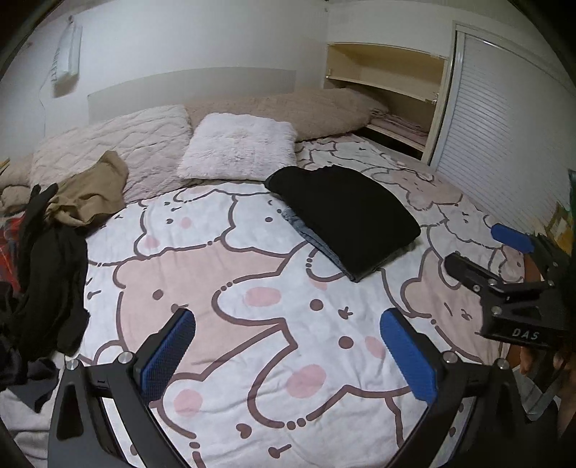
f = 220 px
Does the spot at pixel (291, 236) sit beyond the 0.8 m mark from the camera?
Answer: no
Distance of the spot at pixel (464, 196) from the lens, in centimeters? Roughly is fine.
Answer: Close to 70 cm.
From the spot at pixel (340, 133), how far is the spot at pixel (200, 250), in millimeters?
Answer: They're about 982 mm apart.
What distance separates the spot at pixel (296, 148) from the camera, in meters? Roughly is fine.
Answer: The depth is 0.92 m.
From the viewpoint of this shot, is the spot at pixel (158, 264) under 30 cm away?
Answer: no
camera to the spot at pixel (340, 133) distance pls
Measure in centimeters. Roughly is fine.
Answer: About 106 cm from the camera.
